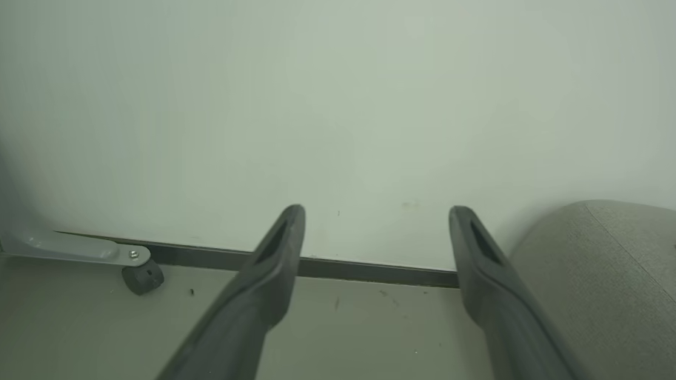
Along the optical axis, the spot at pixel (49,340) is offset behind the grey seat at (613,315) by 0.08m.
Between the spot at pixel (480,312) and the spot at pixel (503,58), the one that lies farther from the camera is the spot at pixel (503,58).
Seen from the camera, of the spot at pixel (102,227) and the spot at pixel (377,275) the further one is the spot at pixel (377,275).
From the look of it, the spot at pixel (634,77) is 0.54m from the camera.
Taking depth into account, the spot at pixel (651,150) and the spot at pixel (480,312) are 0.79m apart.
